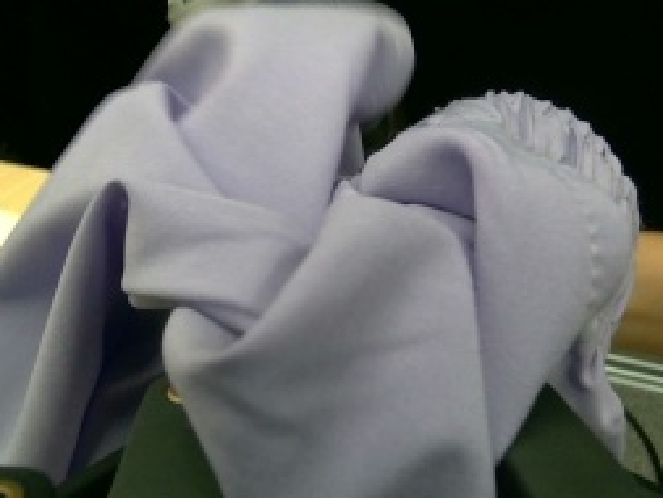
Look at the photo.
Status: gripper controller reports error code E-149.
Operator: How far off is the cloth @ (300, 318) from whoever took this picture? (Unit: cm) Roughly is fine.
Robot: 6 centimeters
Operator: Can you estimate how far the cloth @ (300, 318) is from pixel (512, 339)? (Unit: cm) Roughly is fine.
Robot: 3 centimeters
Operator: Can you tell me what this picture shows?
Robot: A bunched-up, folded piece of pale purple fabric with a gathered edge fills most of the view, with dark green material below it and a black background.
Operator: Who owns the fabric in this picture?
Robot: I can't tell from the photo.
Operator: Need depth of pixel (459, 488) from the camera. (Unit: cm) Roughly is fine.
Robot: 6 centimeters
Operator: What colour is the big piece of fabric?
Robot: It is a pale lavender colour.
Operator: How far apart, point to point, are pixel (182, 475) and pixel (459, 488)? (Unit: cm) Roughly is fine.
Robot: 3 centimeters
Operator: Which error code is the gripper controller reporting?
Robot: E-149
